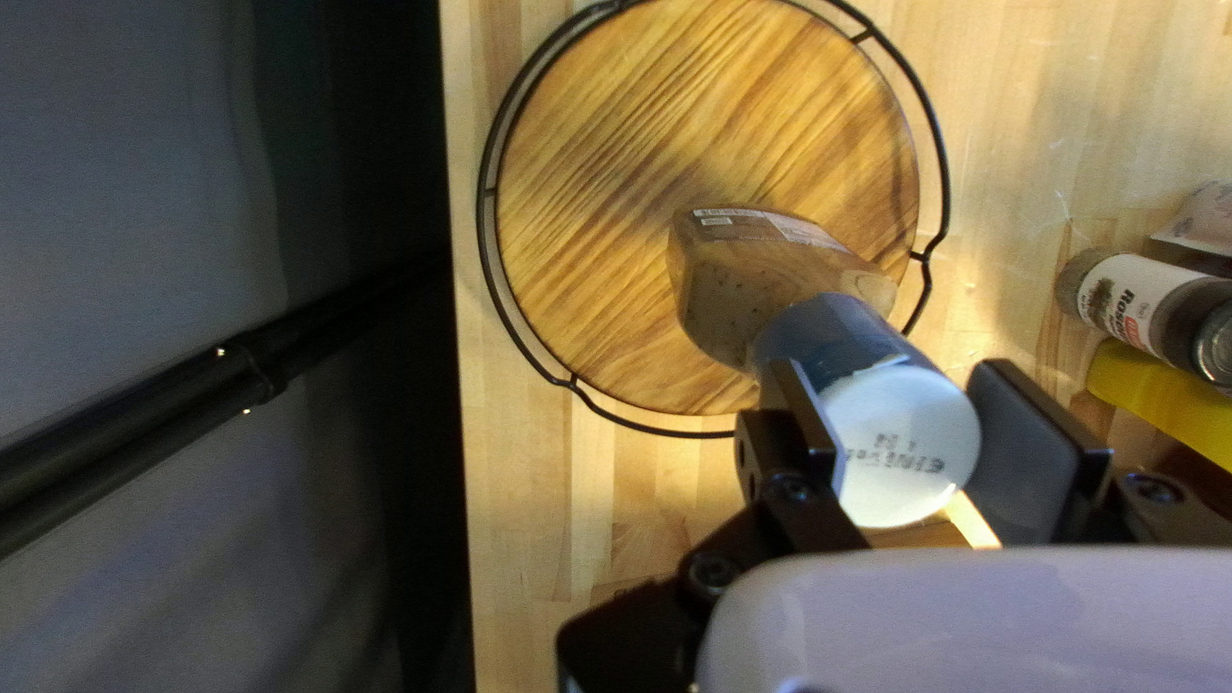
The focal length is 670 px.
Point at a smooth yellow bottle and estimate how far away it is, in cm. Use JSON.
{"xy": [1136, 381], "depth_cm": 37.2}
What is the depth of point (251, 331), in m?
0.49
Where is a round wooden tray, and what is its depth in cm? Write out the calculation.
Position in the image: (712, 102)
Endpoints: (536, 333), (861, 51)
Span in the image = √((861 − 536)² + (333 − 51)²) = 430 px
Actual span ≈ 22.8 cm
Depth = focal length × actual span ÷ span in the image = 670 × 22.8 ÷ 430 = 35.5 cm
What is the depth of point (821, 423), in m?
0.13
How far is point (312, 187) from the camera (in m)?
0.55
